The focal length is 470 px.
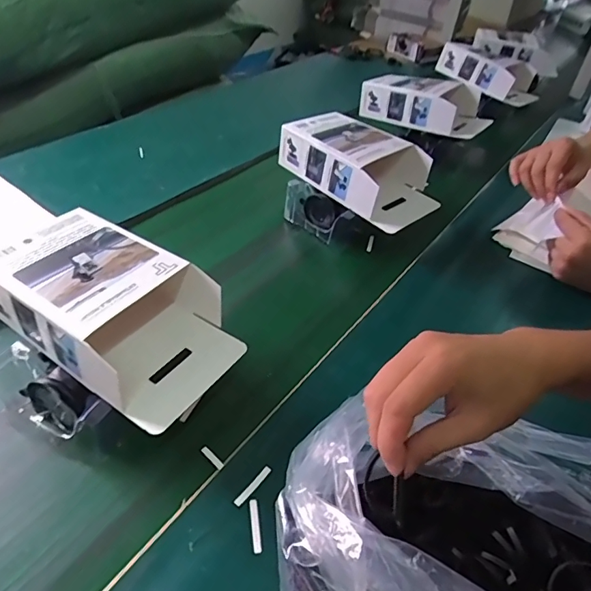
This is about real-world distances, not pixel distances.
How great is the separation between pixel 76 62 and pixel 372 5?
112.4 centimetres

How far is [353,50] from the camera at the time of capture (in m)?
1.60

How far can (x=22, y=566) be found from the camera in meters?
0.39

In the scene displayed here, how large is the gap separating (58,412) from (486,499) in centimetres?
40.2

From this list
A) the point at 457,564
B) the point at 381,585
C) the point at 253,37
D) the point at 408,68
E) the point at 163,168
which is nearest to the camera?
the point at 381,585

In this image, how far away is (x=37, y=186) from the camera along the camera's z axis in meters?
0.83

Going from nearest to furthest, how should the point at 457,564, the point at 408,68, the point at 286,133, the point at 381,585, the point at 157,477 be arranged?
the point at 381,585 → the point at 457,564 → the point at 157,477 → the point at 286,133 → the point at 408,68

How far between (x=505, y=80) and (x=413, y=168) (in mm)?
673

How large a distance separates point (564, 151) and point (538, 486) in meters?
0.57

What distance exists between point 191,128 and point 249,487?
0.81 meters

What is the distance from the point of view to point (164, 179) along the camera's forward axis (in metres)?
0.87

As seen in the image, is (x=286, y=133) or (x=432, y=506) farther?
(x=286, y=133)

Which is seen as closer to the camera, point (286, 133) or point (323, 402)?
point (323, 402)

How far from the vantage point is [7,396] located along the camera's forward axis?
472mm

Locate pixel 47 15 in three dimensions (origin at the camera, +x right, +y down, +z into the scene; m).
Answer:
(-0.700, -0.790, 1.336)

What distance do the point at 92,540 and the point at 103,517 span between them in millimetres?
19

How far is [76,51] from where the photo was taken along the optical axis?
1488mm

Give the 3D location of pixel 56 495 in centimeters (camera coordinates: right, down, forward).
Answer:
(-22.0, 18.4, 43.5)

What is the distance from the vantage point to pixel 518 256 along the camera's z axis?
78.0cm

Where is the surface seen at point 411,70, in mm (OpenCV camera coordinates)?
(396, -770, 1622)

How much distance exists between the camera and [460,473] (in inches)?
14.71

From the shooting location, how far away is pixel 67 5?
4.519ft

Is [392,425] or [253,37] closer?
[392,425]
